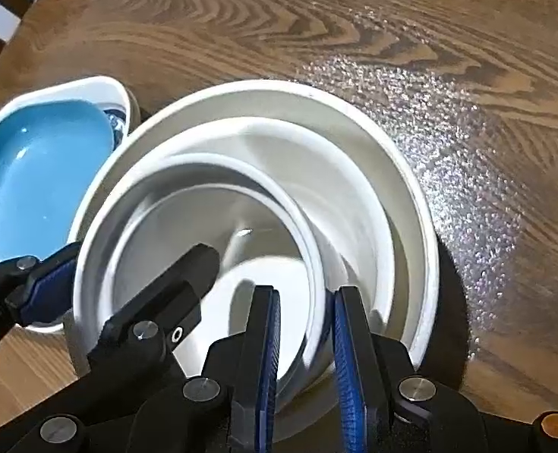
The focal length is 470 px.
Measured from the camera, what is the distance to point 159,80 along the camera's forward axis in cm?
26.9

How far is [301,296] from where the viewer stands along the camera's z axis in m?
0.155

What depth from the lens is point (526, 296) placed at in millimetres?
166

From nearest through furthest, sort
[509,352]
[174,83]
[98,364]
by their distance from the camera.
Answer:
[98,364] → [509,352] → [174,83]

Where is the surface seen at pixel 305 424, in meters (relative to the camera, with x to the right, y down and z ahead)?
(0.007, 0.060, 0.133)

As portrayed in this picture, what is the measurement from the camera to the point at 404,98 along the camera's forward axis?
0.209 metres

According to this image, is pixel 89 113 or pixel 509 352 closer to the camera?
pixel 509 352

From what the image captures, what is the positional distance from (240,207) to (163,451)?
10.1 cm

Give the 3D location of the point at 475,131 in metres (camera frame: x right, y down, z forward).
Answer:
(0.087, -0.041, 0.192)

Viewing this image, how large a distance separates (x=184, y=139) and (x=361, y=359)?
11.4 centimetres

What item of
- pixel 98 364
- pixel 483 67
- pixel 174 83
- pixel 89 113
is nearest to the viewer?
pixel 98 364

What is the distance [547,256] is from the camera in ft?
0.547

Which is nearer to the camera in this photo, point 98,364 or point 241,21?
point 98,364

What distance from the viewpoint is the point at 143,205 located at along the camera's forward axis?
0.150m

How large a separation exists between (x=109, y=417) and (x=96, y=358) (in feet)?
0.075

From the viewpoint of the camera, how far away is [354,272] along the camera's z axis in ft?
0.486

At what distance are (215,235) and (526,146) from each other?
13.6 cm

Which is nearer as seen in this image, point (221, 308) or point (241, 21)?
point (221, 308)

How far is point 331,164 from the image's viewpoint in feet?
0.491

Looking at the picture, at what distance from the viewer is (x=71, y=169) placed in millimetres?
253

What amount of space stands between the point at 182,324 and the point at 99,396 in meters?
0.040

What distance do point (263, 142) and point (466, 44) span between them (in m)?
0.122

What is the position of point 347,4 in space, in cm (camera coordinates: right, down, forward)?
(3.7, -12.2, 23.6)
